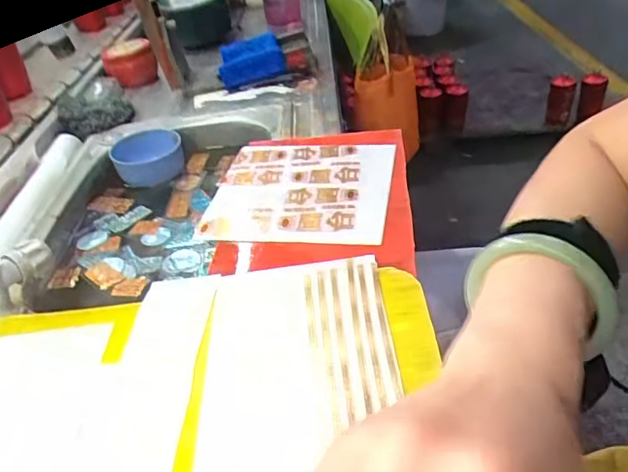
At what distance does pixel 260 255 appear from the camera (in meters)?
0.53

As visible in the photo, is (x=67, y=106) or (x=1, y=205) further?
(x=67, y=106)

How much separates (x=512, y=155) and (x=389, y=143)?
70.35 inches

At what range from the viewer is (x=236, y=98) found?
2.947 feet

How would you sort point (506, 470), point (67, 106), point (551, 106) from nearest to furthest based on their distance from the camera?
1. point (506, 470)
2. point (67, 106)
3. point (551, 106)

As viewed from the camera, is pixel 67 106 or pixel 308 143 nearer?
pixel 308 143

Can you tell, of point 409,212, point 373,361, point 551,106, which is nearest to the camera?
point 373,361

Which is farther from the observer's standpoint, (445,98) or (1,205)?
(445,98)

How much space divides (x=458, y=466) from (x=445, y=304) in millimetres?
1053

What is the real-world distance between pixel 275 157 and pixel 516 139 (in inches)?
73.11

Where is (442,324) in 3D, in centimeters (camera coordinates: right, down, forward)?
(30.0, 20.8, 115.1)

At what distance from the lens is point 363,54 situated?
123.4 centimetres

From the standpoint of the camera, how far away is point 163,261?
2.046 feet

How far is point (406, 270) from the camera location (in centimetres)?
47.3

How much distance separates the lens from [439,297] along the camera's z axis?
114.1 cm

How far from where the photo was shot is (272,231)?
0.55m

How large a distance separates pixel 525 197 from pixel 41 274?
18.87 inches

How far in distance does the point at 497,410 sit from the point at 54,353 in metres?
0.42

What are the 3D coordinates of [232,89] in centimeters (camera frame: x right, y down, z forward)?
(-15.3, -27.3, 92.0)

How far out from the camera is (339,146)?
682 millimetres

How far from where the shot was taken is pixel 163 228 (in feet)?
2.24

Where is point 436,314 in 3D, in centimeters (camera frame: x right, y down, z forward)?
(28.7, 18.5, 115.3)

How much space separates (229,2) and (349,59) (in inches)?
13.09
